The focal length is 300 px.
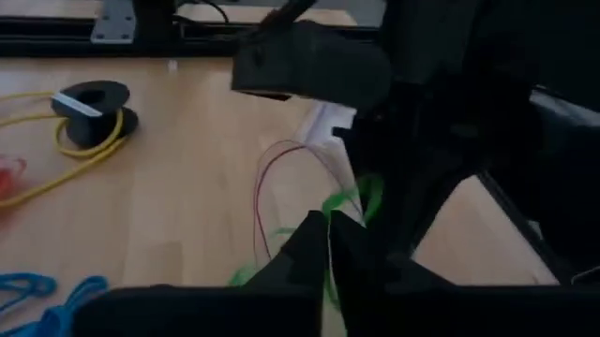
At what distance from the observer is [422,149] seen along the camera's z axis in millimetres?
120

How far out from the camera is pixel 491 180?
0.361 m

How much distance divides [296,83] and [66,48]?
453 mm

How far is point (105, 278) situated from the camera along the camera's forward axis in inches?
8.93

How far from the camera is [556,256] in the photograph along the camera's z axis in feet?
0.983

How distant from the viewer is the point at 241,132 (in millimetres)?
352

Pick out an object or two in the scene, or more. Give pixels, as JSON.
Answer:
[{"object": "green rubber band", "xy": [333, 205]}]

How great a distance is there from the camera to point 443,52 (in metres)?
0.115

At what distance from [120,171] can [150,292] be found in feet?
0.992

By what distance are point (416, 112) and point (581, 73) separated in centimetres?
4.9

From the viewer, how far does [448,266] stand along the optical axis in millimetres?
277

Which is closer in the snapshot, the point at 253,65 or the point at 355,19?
the point at 253,65

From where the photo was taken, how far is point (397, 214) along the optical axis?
0.142m

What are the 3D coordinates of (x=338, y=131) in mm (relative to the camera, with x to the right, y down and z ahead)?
(19, -20, 154)

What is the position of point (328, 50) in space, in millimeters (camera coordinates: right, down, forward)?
(7, -32, 80)

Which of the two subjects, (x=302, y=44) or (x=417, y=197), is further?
(x=417, y=197)

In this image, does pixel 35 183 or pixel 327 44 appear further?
pixel 35 183

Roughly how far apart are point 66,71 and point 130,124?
0.483 feet
